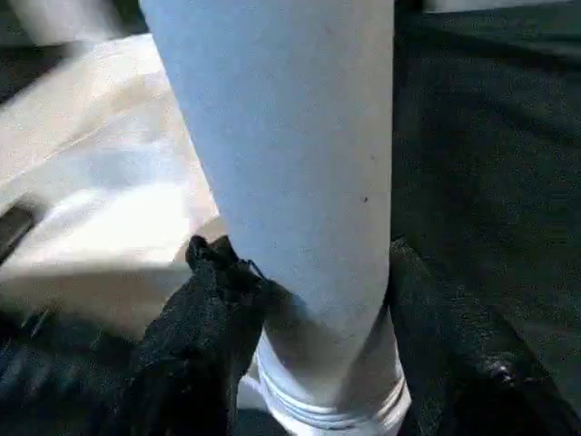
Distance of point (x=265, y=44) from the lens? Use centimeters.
5.3 cm.
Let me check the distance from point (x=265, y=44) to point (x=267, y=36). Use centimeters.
0.1 cm.
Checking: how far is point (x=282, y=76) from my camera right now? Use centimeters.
5.6 cm.
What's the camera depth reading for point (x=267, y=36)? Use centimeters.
5.3 cm.
